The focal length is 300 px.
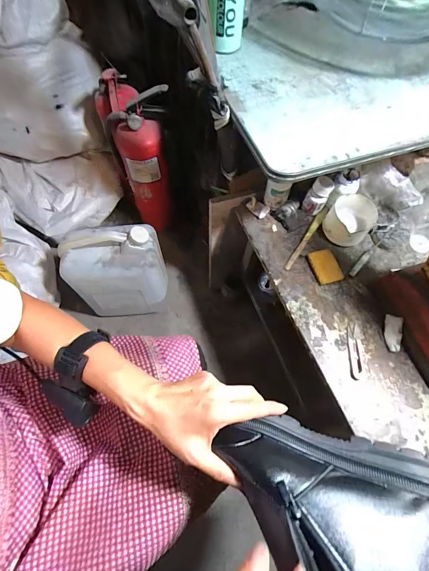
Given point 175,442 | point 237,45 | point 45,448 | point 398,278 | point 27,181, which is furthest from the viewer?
point 27,181

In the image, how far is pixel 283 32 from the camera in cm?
62.9

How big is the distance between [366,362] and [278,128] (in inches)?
17.20

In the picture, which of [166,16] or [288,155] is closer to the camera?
[288,155]

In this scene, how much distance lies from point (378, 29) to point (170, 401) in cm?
67.6

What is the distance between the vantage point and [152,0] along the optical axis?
61.7 cm

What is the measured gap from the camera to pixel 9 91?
83.4 centimetres

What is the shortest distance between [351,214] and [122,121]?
0.614m

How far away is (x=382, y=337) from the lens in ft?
1.798

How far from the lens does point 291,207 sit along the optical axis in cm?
62.8

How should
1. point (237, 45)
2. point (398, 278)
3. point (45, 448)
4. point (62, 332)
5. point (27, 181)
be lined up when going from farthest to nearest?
point (27, 181), point (237, 45), point (398, 278), point (45, 448), point (62, 332)

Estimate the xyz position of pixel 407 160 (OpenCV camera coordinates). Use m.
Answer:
(0.393, -0.255, 0.606)

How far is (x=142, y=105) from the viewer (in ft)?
2.409

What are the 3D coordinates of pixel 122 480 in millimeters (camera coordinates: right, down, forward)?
(-114, 243, 371)

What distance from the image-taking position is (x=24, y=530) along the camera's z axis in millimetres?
345

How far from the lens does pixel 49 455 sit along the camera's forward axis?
40.5 cm

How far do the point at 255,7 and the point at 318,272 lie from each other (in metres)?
0.594

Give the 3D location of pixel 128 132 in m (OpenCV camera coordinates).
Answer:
(-0.219, -0.393, 0.764)

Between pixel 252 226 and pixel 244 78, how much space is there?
276 mm

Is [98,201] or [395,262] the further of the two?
[98,201]

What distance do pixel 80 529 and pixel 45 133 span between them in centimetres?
98.2

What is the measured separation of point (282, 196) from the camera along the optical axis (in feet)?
2.023

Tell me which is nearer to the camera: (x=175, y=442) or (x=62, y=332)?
(x=175, y=442)
